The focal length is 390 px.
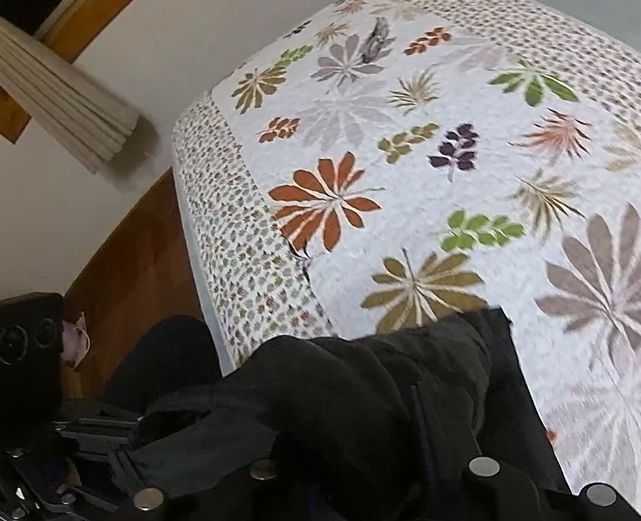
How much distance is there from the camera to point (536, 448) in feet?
0.930

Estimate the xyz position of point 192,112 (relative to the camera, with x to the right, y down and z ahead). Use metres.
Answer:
(-0.319, -0.363, 0.867)

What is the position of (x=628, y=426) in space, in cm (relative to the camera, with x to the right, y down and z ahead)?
(28.3, 15.1, 25.1)

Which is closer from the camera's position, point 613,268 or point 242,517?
point 242,517

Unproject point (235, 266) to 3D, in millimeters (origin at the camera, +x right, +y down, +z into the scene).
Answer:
(-128, 7, 577)

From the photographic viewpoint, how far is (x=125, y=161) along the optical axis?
1430mm

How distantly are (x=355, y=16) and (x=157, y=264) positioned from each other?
1.257 m

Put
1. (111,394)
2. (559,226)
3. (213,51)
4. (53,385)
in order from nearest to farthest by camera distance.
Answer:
(53,385) < (559,226) < (111,394) < (213,51)

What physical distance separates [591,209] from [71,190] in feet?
5.640

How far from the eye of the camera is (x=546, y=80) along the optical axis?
471mm

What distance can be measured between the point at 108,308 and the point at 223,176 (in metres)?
1.339

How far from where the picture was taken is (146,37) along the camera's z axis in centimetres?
111.5

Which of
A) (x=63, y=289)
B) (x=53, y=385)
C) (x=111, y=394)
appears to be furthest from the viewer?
(x=63, y=289)

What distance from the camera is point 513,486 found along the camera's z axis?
6.7 centimetres

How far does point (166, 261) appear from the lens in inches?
61.02

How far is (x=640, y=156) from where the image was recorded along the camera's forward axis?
359mm

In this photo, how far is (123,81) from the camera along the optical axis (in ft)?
3.900

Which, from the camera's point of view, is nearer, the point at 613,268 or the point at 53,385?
the point at 53,385

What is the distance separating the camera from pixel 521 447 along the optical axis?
0.290 meters

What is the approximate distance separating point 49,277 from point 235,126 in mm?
1453

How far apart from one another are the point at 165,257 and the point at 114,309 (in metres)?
0.382

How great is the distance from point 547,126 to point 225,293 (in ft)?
1.705
